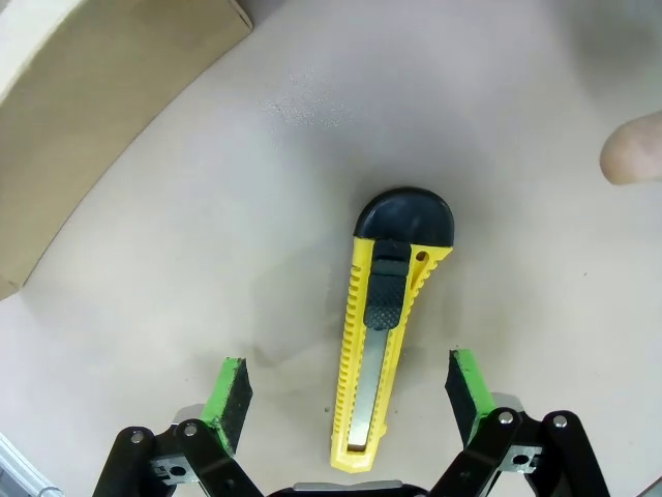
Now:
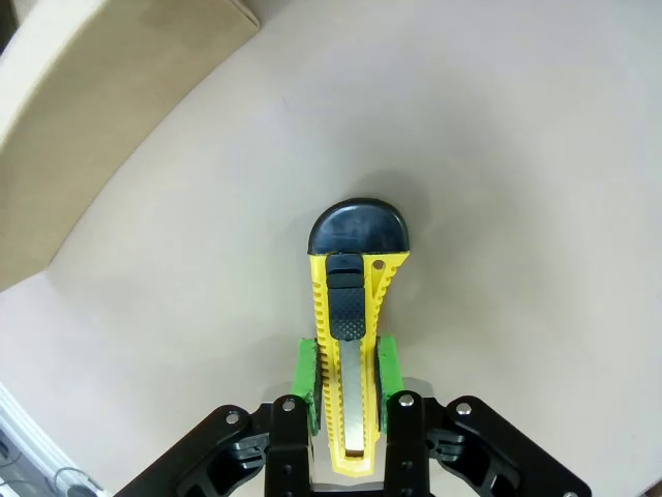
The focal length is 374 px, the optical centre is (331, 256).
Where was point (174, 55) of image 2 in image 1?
[162, 56]
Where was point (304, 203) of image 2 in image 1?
[299, 217]
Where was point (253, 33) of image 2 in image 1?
[245, 35]
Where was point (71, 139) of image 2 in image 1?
[48, 150]
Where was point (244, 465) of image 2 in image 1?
on the gripper
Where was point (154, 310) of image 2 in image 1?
[138, 331]
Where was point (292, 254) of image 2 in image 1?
[286, 271]
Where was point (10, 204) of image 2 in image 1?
out of view
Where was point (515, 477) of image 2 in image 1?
on the gripper
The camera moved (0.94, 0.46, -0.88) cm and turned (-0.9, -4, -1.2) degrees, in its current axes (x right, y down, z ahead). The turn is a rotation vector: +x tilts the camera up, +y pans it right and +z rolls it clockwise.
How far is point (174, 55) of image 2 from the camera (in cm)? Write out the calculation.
Same point in image 1: (162, 56)
Lens distortion: too large to triangulate
Estimated depth: about 10.5 cm
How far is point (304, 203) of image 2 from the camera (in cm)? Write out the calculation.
Same point in image 1: (299, 217)
Lens distortion: small
With the camera's turn undone = (299, 217) rotated by (0.9, 4, 1.2) degrees = (326, 211)
Disparity in x = 326 - 304 = 22 px
Pixels from centre = 326 - 331 = -5 px
Depth = (focal length * move right - pixels from centre * move ahead) / disparity = (374 * 0.94 - (-5) * (-0.88)) / 22 = (351.56 - 4.4) / 22 = 347.16 / 22 = 15.8 cm
